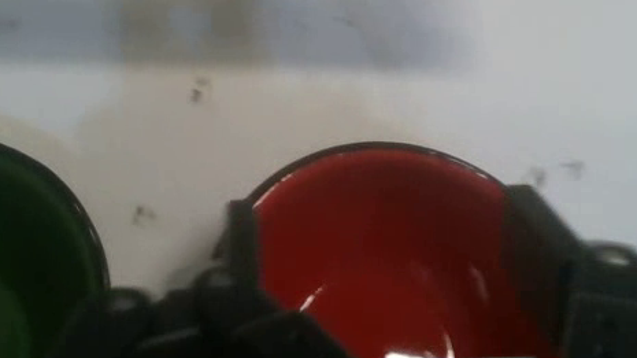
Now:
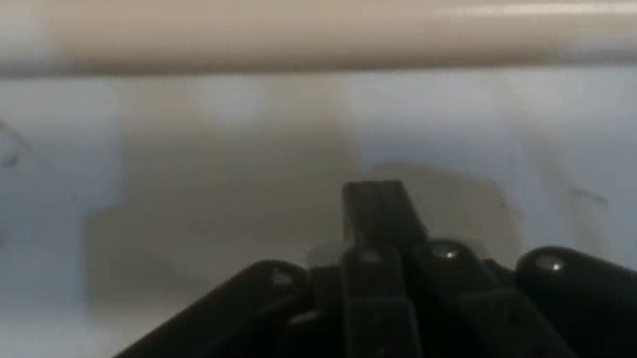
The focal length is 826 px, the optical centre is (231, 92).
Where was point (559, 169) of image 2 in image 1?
[331, 7]
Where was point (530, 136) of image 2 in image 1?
out of view
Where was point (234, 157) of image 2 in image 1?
out of view
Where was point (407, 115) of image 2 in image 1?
out of view
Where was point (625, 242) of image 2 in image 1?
[359, 45]
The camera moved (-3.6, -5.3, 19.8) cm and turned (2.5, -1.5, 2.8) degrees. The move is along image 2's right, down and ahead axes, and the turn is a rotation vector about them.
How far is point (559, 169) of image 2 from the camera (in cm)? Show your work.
Same point in image 1: (331, 7)
Lens distortion: small
Without the rotation = (331, 7) rotated by (-2.5, 1.5, -2.8) degrees = (349, 38)
Shift in x = 349 - 559 = -210 px
Pixels from centre = 349 - 231 = 118 px
Depth = (focal length × move right - pixels from centre × move ahead) / shift = (826 × (-3.6) - 118 × 19.8) / (-210) = (-2973.6 - 2336.4) / (-210) = -5310 / (-210) = 25.3 cm
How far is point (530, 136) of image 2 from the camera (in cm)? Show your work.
Same point in image 1: out of view, so can't triangulate
Estimated depth ≈ 26.0 cm
